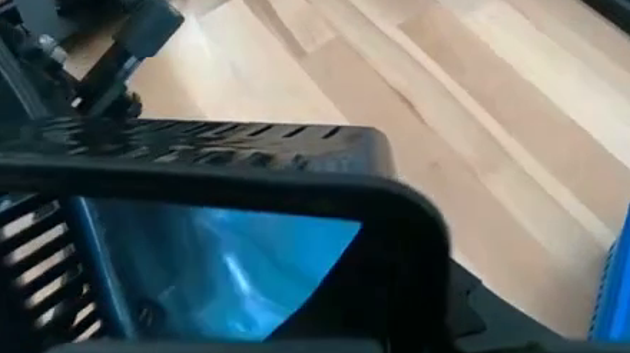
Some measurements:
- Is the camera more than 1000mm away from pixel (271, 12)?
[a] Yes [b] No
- b
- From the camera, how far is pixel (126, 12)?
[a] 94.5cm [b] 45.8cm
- b
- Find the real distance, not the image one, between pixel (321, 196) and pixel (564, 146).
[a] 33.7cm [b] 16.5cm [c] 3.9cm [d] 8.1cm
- a
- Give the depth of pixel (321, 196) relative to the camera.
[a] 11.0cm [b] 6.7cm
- b
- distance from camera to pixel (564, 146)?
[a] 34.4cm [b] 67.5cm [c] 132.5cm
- a
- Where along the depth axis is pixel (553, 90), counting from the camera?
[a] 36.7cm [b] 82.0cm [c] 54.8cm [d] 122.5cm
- a
